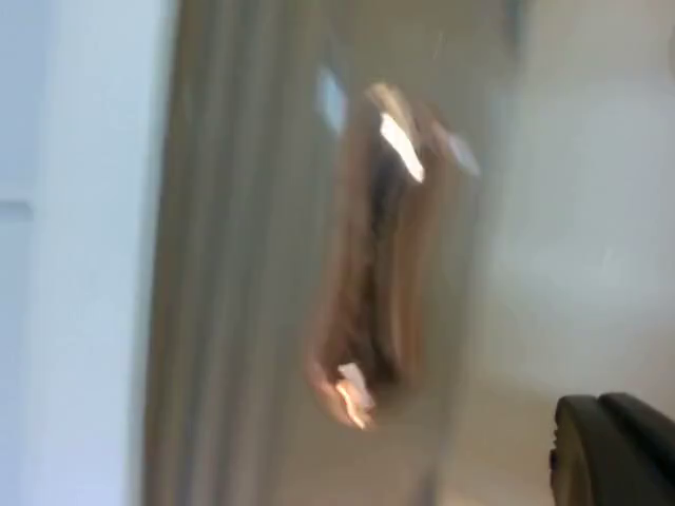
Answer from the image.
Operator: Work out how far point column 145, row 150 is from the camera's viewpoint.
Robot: About 42.3 cm
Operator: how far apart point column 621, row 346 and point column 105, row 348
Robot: About 31.1 cm
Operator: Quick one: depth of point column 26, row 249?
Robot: About 37.4 cm
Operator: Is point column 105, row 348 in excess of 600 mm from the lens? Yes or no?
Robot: No
